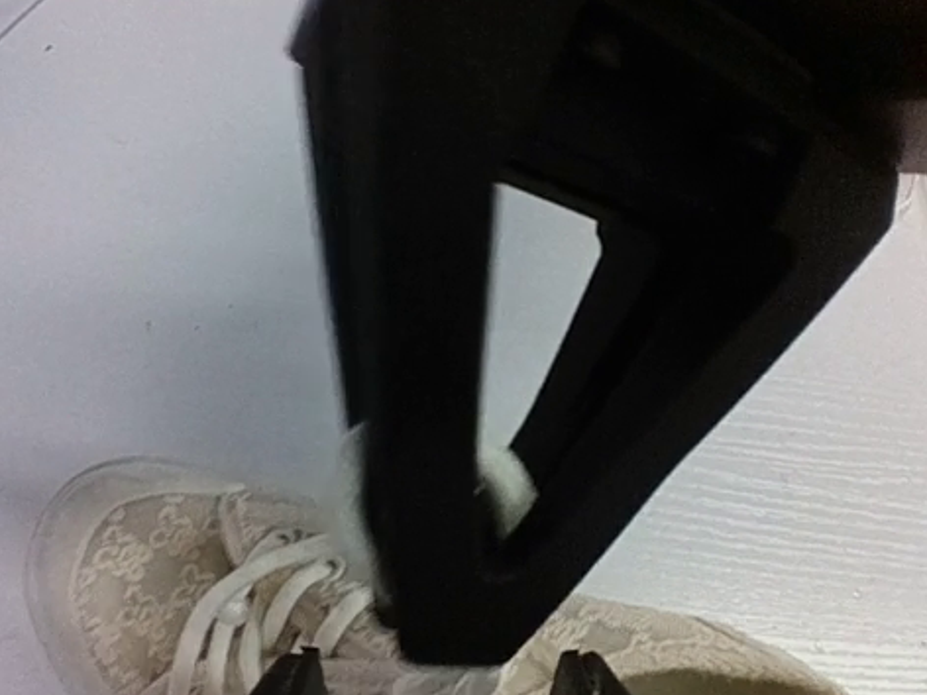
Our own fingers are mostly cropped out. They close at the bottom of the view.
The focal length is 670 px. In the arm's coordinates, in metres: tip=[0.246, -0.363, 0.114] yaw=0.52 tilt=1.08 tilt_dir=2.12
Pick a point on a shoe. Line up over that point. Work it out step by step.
Shoe: pixel (173, 576)
Spot straight below the gripper: (448, 677)
Gap right in the image: about -0.082 m
Gap up in the image: about 0.033 m
Image right, in the arm's axes = (cos(yaw), sin(yaw)) = (cos(0.52), sin(0.52)) = (0.868, 0.497)
Image up, in the arm's axes = (-sin(yaw), cos(yaw)) = (-0.497, 0.868)
Move = gap right * image right + gap up * image up = -0.082 * (0.868, 0.497) + 0.033 * (-0.497, 0.868) = (-0.088, -0.012) m
Target = tip + move = (0.246, -0.363) + (-0.088, -0.012) = (0.158, -0.375) m
Distance to move = sqrt((-0.088)^2 + (-0.012)^2) = 0.089 m
Lined up before the move (within 0.02 m)? 0.089 >= 0.02, so no
